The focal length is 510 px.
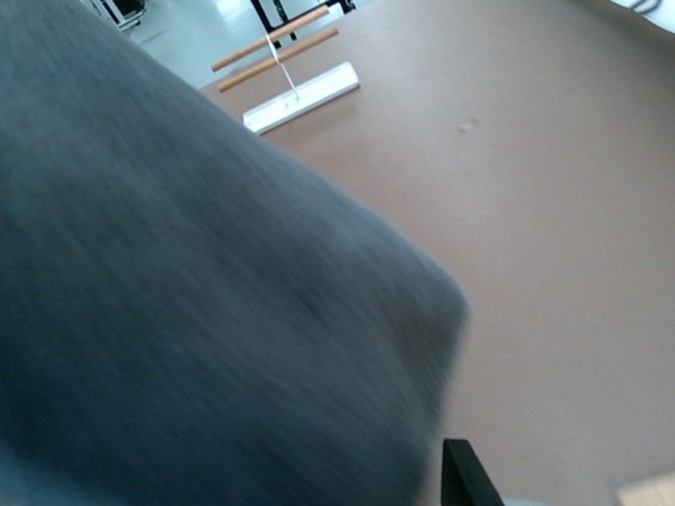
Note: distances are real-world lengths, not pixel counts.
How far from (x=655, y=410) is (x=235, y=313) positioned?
0.362 meters

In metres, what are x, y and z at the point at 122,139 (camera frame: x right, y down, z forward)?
(-0.049, -0.026, 0.116)

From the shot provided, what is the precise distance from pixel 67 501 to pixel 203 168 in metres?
0.079

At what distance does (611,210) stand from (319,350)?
0.463 m

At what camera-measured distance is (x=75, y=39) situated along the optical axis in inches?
4.59

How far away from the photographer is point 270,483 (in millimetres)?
119

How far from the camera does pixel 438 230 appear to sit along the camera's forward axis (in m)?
0.577

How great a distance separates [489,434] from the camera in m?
0.395

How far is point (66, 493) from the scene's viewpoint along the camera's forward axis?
0.102 meters

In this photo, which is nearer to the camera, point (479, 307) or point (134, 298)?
point (134, 298)

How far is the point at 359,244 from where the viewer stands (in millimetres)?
146

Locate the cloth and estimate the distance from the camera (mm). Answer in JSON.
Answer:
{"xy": [146, 289], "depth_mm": 111}

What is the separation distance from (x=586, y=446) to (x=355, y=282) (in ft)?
1.019

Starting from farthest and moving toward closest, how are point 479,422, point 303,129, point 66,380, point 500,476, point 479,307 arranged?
point 303,129 → point 479,307 → point 479,422 → point 500,476 → point 66,380

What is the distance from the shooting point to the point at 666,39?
2.137 feet

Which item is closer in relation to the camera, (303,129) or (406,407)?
(406,407)

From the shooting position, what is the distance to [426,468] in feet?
0.498

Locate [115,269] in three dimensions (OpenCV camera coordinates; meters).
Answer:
(-0.048, 0.004, 0.108)
